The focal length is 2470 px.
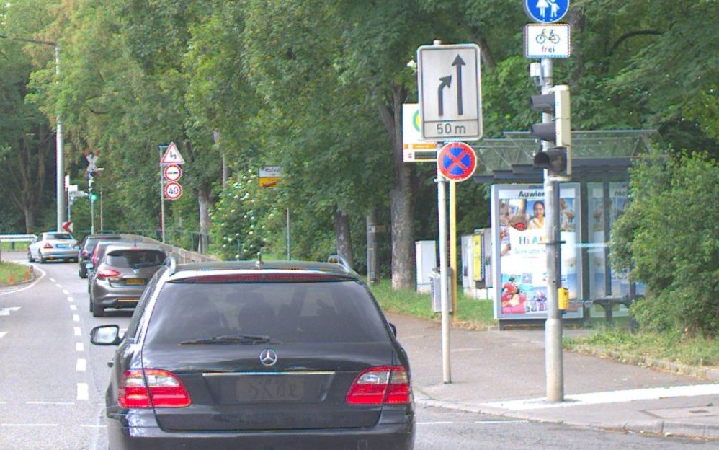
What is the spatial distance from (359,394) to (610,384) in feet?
41.8

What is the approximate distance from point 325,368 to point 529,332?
23673 mm

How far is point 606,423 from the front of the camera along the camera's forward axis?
2180 cm

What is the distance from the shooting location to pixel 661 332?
106 ft

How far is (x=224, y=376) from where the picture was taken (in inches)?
511

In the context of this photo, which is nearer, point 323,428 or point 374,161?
point 323,428

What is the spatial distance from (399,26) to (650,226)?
1176 cm

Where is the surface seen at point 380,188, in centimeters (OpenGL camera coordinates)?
(44, 76, -5147)

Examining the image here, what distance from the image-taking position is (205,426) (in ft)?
42.8

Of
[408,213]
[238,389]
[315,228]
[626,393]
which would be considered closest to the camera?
[238,389]

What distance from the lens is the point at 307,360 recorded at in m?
13.2

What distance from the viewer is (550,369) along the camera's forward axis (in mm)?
28319

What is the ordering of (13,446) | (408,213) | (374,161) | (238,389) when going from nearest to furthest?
1. (238,389)
2. (13,446)
3. (374,161)
4. (408,213)

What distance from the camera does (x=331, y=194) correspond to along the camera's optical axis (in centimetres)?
6057

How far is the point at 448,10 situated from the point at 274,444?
2849 cm

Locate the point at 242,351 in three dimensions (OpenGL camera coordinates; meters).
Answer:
(-0.62, -0.66, -13.01)

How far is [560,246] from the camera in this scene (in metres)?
37.0

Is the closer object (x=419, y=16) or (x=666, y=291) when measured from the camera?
(x=666, y=291)

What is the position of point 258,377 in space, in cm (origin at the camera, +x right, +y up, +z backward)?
(-53, -80, -1309)

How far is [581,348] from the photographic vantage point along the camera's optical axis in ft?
105

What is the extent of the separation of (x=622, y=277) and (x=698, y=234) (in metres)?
6.28

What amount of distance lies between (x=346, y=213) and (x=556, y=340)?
27.1m

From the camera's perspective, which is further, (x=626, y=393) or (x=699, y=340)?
(x=699, y=340)
